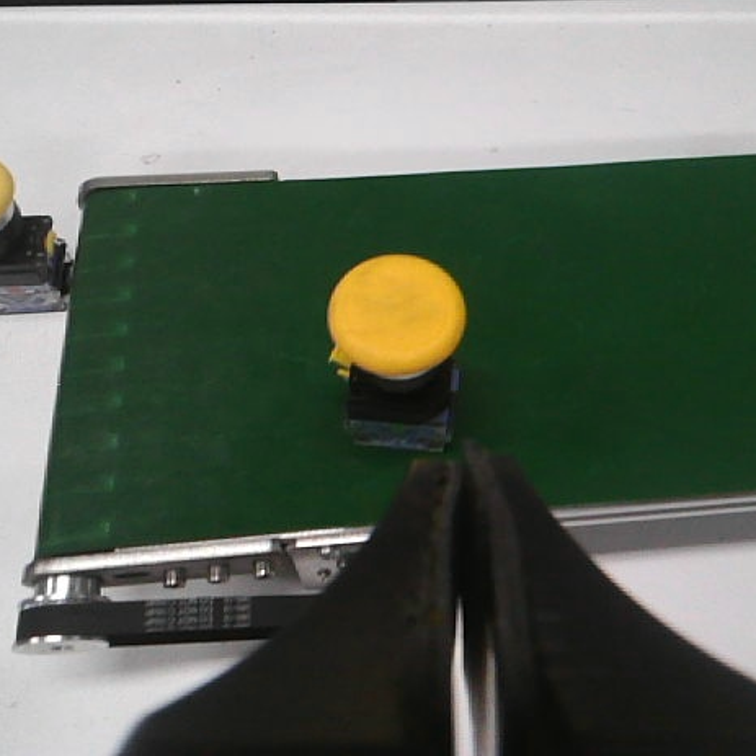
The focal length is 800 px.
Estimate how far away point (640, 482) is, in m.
0.279
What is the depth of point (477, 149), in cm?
43.6
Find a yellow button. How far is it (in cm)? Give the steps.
Position in the image: (395, 307)
Opposite edges: (329, 316), (466, 316)
Span in the image = 466 − 329 = 137 px
Physical span ≈ 3.9 cm
Distance from the camera = focal length × physical span / span in the image = 800 × 3.9 / 137 = 22.8 cm
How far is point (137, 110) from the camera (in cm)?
43.5
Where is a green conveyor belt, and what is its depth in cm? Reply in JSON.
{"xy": [722, 324], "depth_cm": 31.1}
